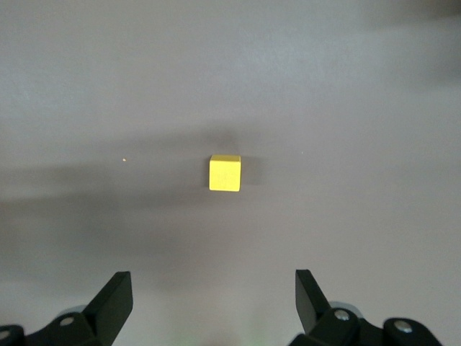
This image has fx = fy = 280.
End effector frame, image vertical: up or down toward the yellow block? It has to go up to point at the yellow block.
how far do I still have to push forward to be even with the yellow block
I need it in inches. It's 11.4 inches.
